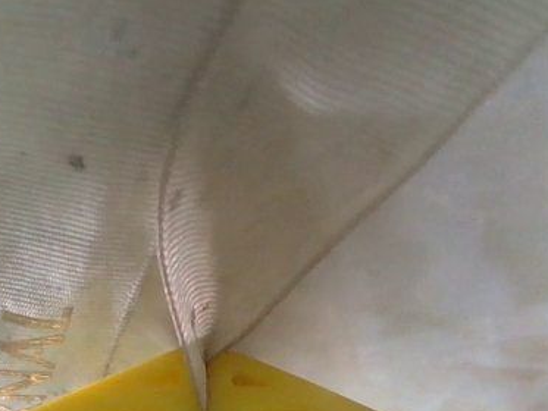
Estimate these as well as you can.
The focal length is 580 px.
Input: distance point 470,231 and the cream gauzy ribbon located at 125,102
Round it.
Output: 2 in.
Input: distance point 413,171 and point 535,370
Round it.
Output: 2 in.
Input: distance point 5,348 and point 541,219
Round it.
Output: 3 in.
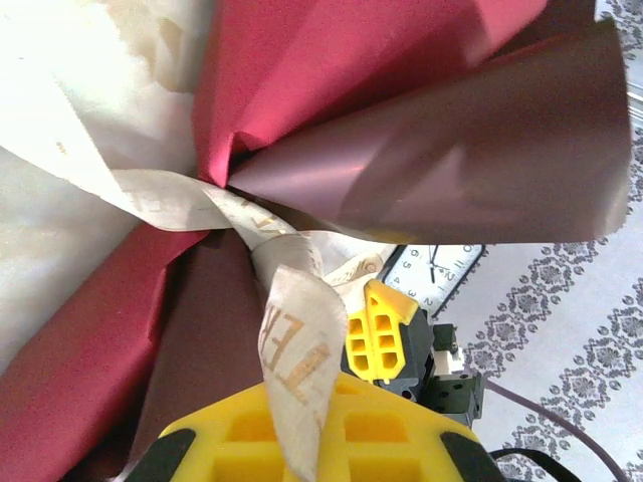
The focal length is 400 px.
Input: distance point 74,25 and the clock located at 427,276
Round it.
Output: 21 in.
Input: distance point 393,274 and point 359,340
Round it.
Output: 14 in.
Input: distance point 368,360 and point 616,390
Round it.
Output: 22 in.
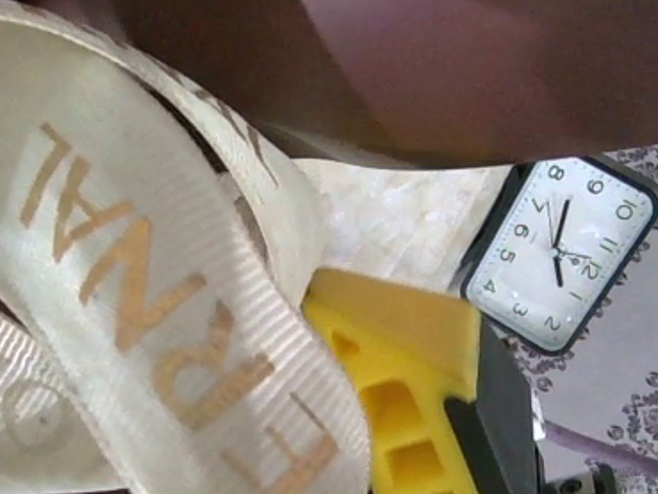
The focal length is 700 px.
Input: distance the clock located at 560,255 and point 311,321
Round it.
Output: 17 in.
Input: distance point 173,323 and point 605,220
Round it.
Output: 19 in.
Input: distance point 484,346 and point 329,395
Round it.
Output: 3 in.
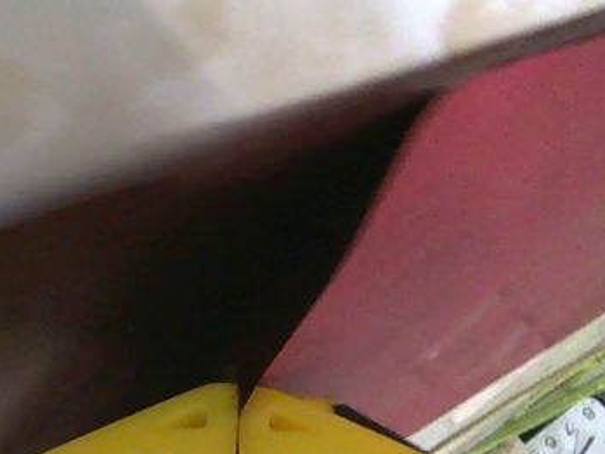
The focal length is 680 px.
Input: distance the paper located at 559,186 and point 564,281
Round it.
Output: 4 in.
Input: distance point 33,328 and point 103,214
Round it.
Output: 1 in.
Input: distance point 132,224 and point 415,428
Round it.
Output: 11 in.
